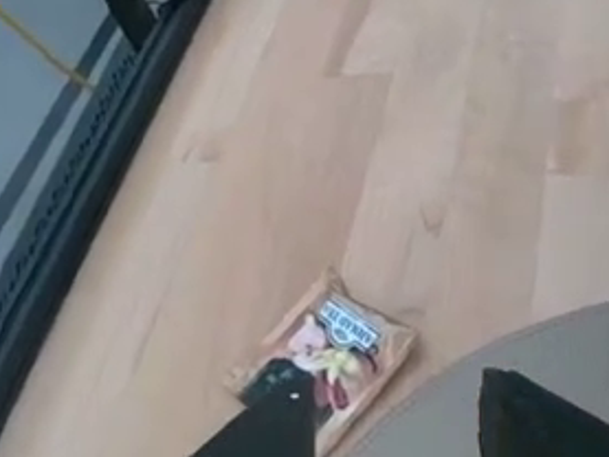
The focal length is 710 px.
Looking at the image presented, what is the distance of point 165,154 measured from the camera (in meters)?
0.45

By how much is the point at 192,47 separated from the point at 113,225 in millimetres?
153

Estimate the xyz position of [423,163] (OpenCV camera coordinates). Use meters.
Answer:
(0.063, -0.034, 0.381)

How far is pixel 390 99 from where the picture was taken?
1.371 feet

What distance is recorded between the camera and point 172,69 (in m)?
0.50

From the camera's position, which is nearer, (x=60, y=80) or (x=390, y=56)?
(x=390, y=56)

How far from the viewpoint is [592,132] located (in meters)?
0.36

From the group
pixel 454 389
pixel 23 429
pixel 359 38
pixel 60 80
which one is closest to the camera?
pixel 454 389

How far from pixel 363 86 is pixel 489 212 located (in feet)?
0.41

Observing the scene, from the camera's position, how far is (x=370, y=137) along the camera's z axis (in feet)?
1.33

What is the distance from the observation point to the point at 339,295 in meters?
0.34

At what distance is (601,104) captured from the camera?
14.44 inches

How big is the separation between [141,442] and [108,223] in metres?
0.15

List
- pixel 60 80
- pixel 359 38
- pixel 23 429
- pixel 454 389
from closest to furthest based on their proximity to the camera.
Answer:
pixel 454 389 < pixel 23 429 < pixel 359 38 < pixel 60 80

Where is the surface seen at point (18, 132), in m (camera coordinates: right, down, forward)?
(-0.807, -0.268, 2.047)

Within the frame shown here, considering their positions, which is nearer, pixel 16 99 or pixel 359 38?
pixel 359 38

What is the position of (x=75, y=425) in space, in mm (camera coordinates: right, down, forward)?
(-113, 97, 349)

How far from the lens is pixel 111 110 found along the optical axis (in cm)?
46.1

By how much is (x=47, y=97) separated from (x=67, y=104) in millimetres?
94

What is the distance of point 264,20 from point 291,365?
27.0 cm

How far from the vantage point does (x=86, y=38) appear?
2224mm

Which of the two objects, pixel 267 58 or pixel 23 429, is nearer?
pixel 23 429

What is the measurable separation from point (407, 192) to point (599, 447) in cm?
30.1
